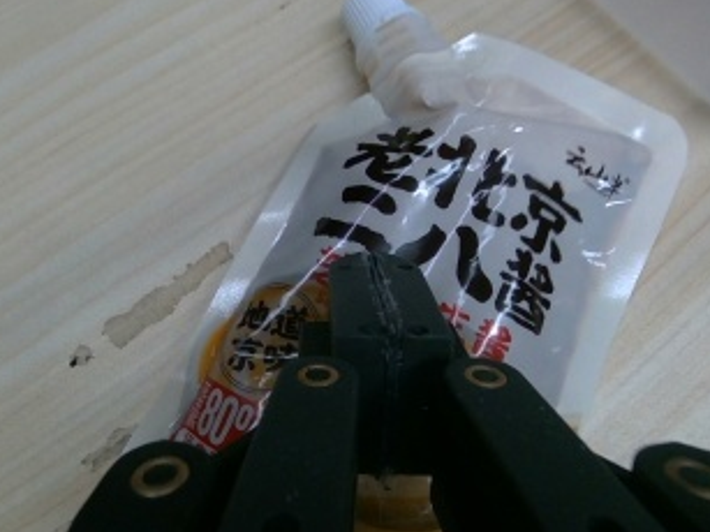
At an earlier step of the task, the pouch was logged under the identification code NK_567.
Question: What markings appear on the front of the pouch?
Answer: The front of the pouch bears large black brush-style Chinese characters, along with smaller red and white print.

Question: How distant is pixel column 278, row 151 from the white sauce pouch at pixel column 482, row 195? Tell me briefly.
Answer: Around 58 mm, point to point.

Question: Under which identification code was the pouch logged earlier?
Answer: NK_567

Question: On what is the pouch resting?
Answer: The pouch is lying on a light, wood-grained surface.

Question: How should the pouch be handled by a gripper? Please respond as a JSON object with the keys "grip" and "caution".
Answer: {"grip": "Hold the pouch gently and securely with even pressure.", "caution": "Avoid squeezing hard, as the flexible packaging may burst or leak."}

